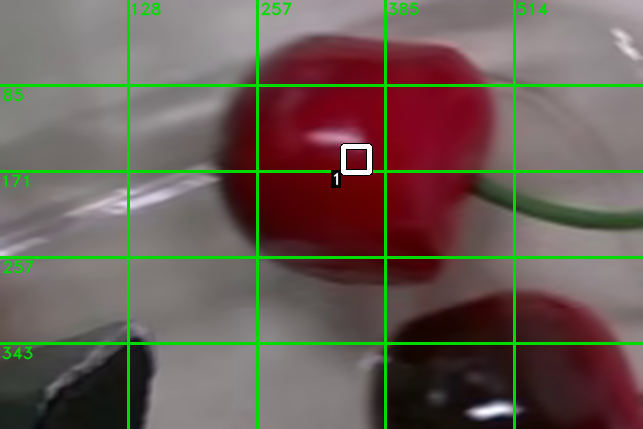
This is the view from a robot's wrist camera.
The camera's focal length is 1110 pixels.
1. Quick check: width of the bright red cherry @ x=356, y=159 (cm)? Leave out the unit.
3.1
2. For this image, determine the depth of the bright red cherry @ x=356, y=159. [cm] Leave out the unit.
12.3
